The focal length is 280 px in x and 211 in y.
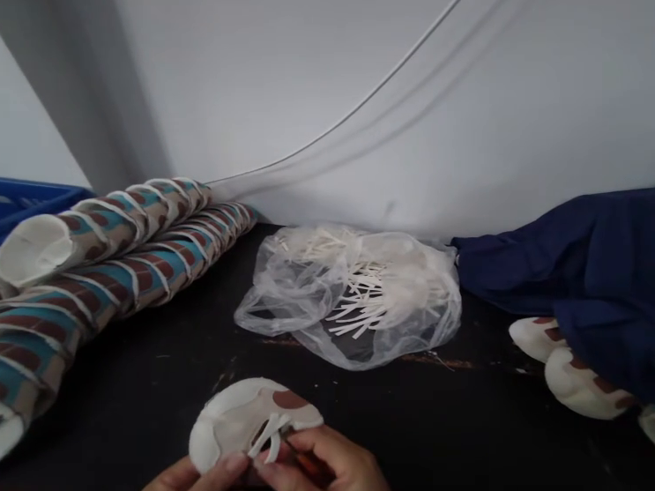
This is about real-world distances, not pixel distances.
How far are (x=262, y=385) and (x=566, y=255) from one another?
51.8cm

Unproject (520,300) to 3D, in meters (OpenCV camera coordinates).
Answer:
(0.333, 0.126, 0.466)

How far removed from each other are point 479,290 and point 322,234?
1.080ft

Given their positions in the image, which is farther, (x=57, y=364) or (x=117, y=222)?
(x=117, y=222)

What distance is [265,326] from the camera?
0.38 m

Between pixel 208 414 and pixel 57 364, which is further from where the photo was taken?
pixel 57 364

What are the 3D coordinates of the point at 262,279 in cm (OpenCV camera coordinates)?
(-10.4, 7.4, 44.2)

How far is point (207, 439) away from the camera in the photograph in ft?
0.63

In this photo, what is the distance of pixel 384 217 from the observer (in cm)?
64.1

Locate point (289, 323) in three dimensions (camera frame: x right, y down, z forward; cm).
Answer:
(-5.4, 14.8, 38.2)

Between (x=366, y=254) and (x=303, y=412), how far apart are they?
0.34 meters

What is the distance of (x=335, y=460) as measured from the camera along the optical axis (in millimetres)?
184

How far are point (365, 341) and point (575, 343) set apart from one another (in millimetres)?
255

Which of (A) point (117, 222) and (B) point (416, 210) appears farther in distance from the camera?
(B) point (416, 210)

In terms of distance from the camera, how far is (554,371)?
319 mm

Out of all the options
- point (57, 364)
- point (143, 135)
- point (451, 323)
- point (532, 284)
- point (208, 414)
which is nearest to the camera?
point (208, 414)

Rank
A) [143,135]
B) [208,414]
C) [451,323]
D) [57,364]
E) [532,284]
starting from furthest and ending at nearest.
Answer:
[143,135], [532,284], [451,323], [57,364], [208,414]

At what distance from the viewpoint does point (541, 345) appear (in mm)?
386

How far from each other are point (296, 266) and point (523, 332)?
0.39m

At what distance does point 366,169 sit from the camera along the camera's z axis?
58.1cm

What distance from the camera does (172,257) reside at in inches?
16.27

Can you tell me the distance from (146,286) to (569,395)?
0.57m

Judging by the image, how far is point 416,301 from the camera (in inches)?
17.30
